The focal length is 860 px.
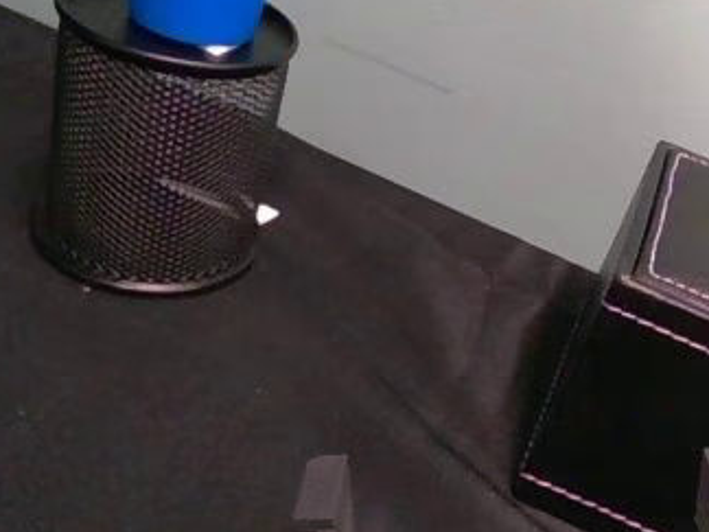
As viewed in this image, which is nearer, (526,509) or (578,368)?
(578,368)

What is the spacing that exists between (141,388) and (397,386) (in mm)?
90

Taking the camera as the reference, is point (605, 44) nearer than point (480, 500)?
No

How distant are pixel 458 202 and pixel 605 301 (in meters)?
0.506

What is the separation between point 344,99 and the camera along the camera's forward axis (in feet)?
2.482

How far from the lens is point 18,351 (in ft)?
0.983

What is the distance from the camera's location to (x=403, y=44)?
707 millimetres

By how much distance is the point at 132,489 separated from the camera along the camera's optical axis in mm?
265

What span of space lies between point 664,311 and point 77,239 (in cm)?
21.0

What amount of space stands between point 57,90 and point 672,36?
45.9 centimetres

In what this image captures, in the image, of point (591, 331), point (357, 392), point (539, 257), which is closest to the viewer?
point (591, 331)

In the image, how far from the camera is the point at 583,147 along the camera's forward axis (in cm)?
67.5

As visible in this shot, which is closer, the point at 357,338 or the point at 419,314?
the point at 357,338

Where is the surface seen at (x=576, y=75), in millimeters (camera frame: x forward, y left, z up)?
(650, -173, 149)

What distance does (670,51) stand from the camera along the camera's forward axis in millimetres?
609

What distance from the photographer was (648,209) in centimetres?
29.1

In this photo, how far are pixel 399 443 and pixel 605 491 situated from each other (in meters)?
0.071

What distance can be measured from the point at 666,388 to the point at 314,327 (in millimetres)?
142

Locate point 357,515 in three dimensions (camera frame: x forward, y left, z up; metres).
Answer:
(0.275, -0.002, -0.077)

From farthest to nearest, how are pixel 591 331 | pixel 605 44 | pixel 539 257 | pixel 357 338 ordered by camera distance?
1. pixel 605 44
2. pixel 539 257
3. pixel 357 338
4. pixel 591 331

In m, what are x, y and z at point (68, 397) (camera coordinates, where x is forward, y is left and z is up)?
(0.288, 0.089, -0.041)

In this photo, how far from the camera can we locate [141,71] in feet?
0.929

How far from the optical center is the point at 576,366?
0.868 ft
